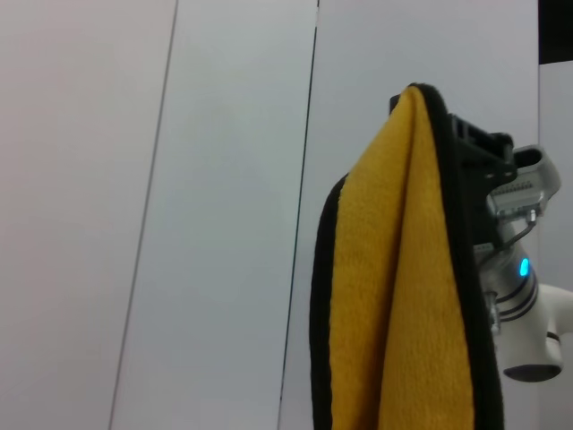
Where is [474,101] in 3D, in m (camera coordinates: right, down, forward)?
(0.317, -0.190, 0.902)

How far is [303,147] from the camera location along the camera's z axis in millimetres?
950

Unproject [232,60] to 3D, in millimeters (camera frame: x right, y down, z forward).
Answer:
(-68, -221, 770)

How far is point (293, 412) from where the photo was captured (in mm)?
842

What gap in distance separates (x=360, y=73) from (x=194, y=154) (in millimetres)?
435

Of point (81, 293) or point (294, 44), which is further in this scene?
point (294, 44)

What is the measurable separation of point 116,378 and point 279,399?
35.0cm

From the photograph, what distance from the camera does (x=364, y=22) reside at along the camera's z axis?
101.9 centimetres

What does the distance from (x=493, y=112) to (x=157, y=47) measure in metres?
0.55

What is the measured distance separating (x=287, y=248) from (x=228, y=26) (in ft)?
1.14

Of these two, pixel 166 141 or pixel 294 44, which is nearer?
pixel 166 141

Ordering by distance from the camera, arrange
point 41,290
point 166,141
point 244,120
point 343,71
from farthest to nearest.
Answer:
point 343,71, point 244,120, point 166,141, point 41,290

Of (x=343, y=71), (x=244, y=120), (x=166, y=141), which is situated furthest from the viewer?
(x=343, y=71)

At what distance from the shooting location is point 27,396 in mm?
463

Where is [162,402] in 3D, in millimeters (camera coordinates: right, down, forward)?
(-131, 205, 609)

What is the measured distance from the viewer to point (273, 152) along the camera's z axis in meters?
0.85

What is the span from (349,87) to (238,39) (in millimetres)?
267

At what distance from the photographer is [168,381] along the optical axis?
619 mm

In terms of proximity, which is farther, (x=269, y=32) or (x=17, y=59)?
(x=269, y=32)

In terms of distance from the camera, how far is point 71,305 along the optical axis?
50.5 centimetres

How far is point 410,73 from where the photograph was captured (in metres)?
0.95

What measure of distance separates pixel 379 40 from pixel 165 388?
71.0 cm

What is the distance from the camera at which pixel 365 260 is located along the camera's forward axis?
0.15 m
